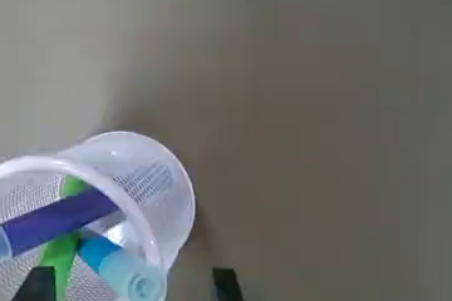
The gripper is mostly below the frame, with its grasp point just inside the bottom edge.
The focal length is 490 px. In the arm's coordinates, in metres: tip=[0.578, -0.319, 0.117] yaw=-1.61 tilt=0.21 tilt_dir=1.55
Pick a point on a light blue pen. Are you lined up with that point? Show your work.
Light blue pen: pixel (121, 271)
Spot straight below the gripper: (152, 261)
Gap right in the picture ≈ -0.012 m
Gap up in the picture ≈ -0.004 m
Picture right, in the arm's axes = (cos(yaw), sin(yaw)) = (cos(-1.61), sin(-1.61)) = (-0.039, -0.999)
Picture up, in the arm's axes = (-sin(yaw), cos(yaw)) = (0.999, -0.039)
Move = gap right · picture right + gap up · picture up = -0.012 · (-0.039, -0.999) + (-0.004) · (0.999, -0.039) = (-0.004, 0.012) m
Target = tip + move = (0.578, -0.319) + (-0.004, 0.012) = (0.574, -0.307) m
Distance to move = √((-0.004)² + 0.012²) = 0.013 m
Lined up (within 0.02 m)? 0.013 < 0.02, so yes
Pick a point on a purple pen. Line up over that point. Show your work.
Purple pen: pixel (28, 231)
Spot straight below the gripper: (152, 261)
Gap right in the picture ≈ -0.057 m
Gap up in the picture ≈ 0.004 m
Picture right, in the arm's axes = (cos(yaw), sin(yaw)) = (cos(-1.61), sin(-1.61)) = (-0.039, -0.999)
Picture up, in the arm's axes = (-sin(yaw), cos(yaw)) = (0.999, -0.039)
Move = gap right · picture right + gap up · picture up = -0.057 · (-0.039, -0.999) + 0.004 · (0.999, -0.039) = (0.006, 0.057) m
Target = tip + move = (0.578, -0.319) + (0.006, 0.057) = (0.584, -0.262) m
Distance to move = √(0.006² + 0.057²) = 0.057 m
Lined up already (within 0.02 m)? 0.057 ≥ 0.02, so no
